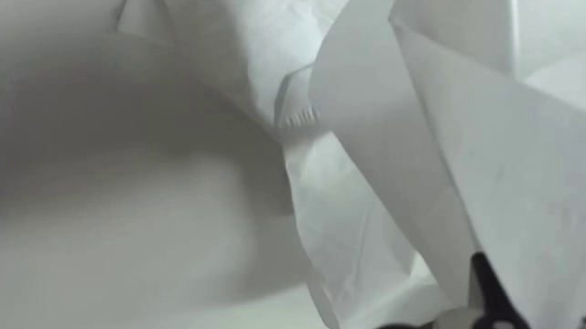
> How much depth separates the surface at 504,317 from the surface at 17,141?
19.4 cm
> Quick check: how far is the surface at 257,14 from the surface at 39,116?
10.6 cm
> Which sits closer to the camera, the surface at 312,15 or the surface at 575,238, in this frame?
The surface at 575,238
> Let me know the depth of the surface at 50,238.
35.4 cm
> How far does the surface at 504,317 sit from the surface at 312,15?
21.7 cm
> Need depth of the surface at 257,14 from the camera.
30.3 cm
